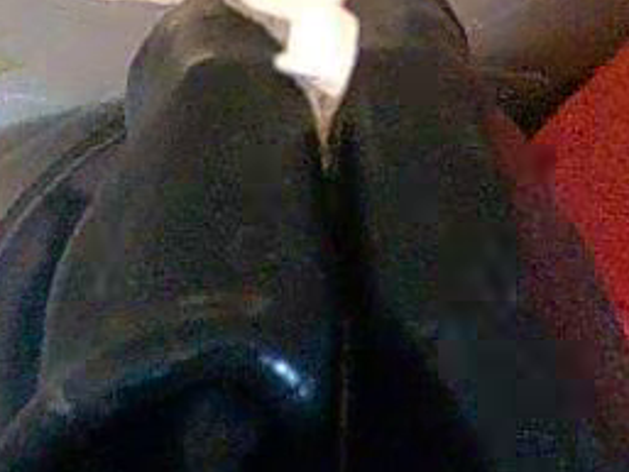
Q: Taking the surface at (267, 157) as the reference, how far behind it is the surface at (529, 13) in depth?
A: 0.376 meters
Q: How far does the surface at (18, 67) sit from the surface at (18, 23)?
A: 0.055 meters
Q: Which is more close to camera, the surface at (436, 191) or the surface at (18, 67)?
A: the surface at (436, 191)
